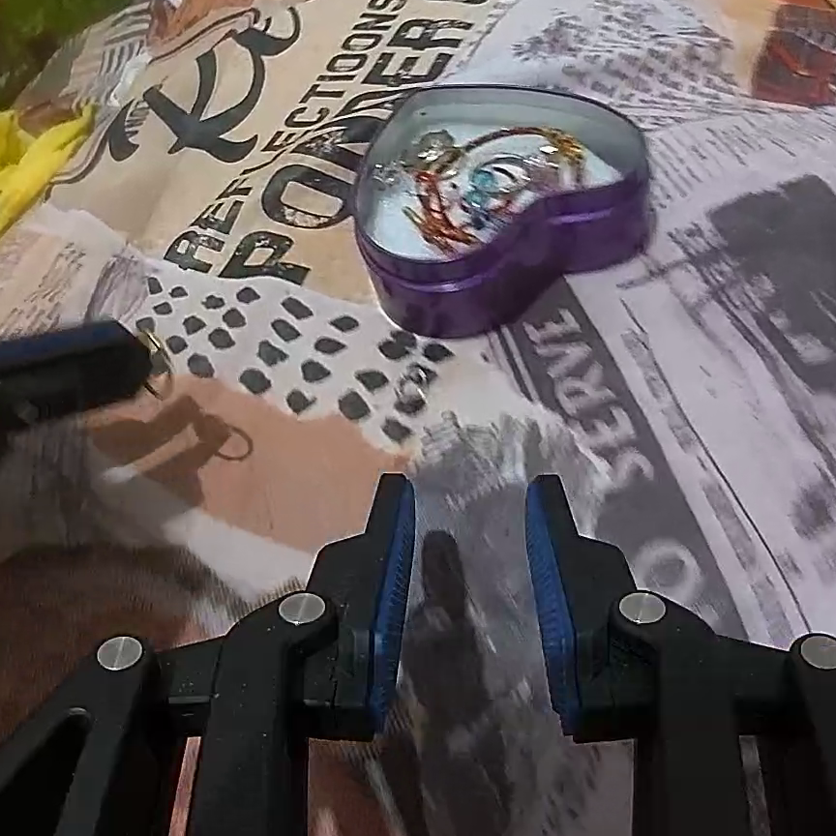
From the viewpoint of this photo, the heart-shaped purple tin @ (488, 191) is 7.6 inches away.
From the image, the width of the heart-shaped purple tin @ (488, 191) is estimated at 3.8 inches.
